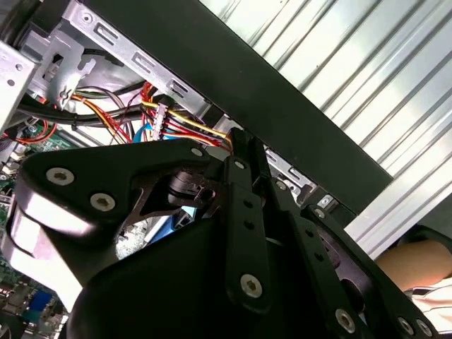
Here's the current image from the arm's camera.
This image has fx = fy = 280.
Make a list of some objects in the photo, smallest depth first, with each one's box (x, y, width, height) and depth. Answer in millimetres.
silver metal bracket: [63, 1, 147, 113], 136 mm
black cable: [0, 0, 41, 47], 151 mm
silver metal bracket: [266, 148, 50, 43], 179 mm
silver metal bracket: [22, 30, 74, 79], 243 mm
red and yellow wire: [72, 95, 59, 49], 254 mm
black cable: [16, 105, 126, 21], 258 mm
black cable: [114, 81, 31, 14], 307 mm
black cable: [54, 129, 36, 19], 313 mm

